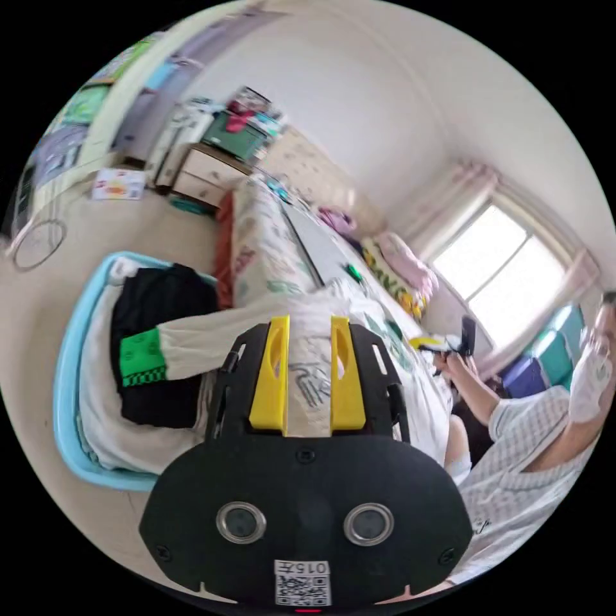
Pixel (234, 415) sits 0.061 meters from the camera.
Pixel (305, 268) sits 0.550 meters from the camera.
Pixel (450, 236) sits 1.826 meters from the camera.
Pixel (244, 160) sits 1.151 meters from the camera.
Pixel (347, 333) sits 0.103 meters from the camera.
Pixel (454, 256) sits 1.881 meters from the camera.
